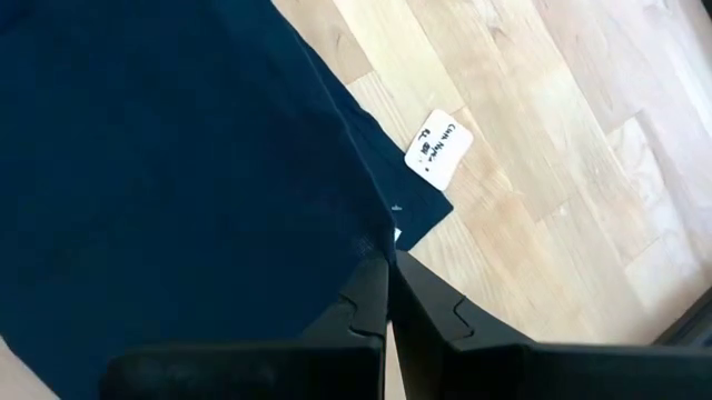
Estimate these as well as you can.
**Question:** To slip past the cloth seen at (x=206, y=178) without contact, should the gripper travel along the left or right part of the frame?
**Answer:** right

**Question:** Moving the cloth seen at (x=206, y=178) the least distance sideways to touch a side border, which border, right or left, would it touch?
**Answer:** left

